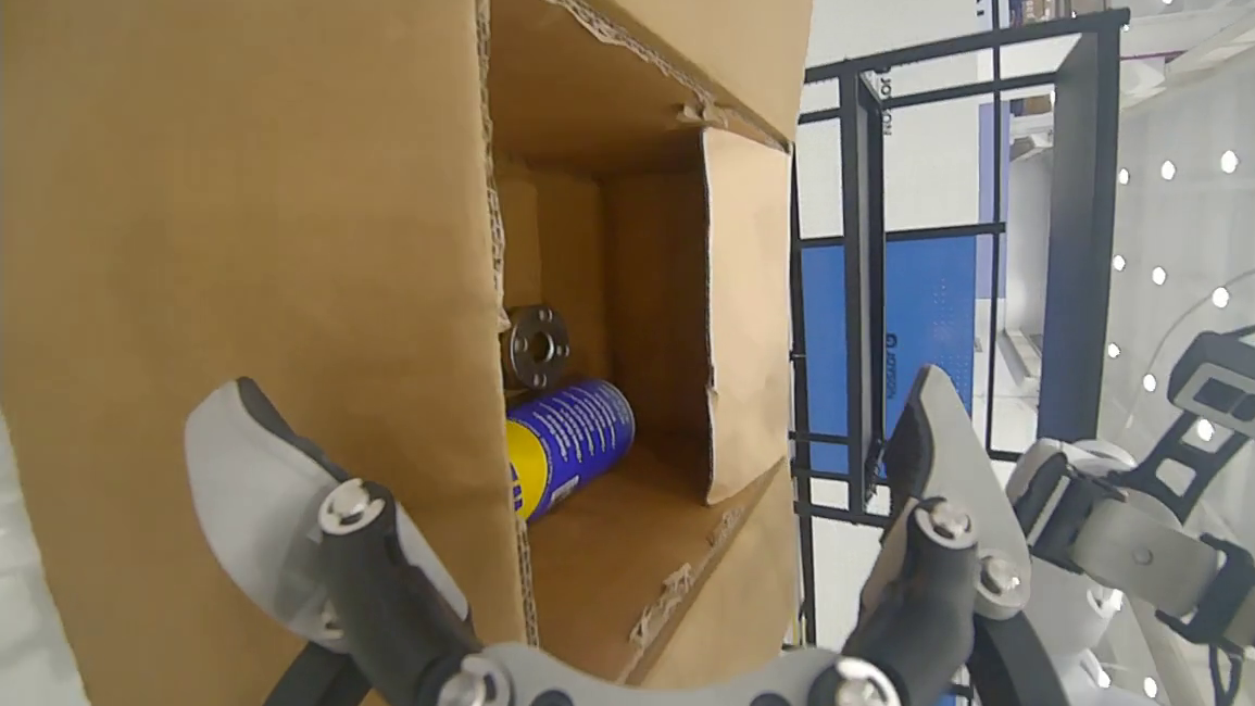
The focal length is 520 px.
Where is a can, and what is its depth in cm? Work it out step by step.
Location: (572, 435)
Edges: (533, 399), (588, 481)
Span in the image = sqrt((588 - 533)**2 + (481 - 399)**2) = 99 px
True span ~ 6.0 cm
Distance = focal length * true span / span in the image = 520 * 6.0 / 99 = 31.5 cm
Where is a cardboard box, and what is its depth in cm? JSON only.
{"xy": [277, 148], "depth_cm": 10.7}
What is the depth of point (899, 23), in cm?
250.7
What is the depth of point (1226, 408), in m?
0.242
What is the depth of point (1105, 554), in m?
0.246
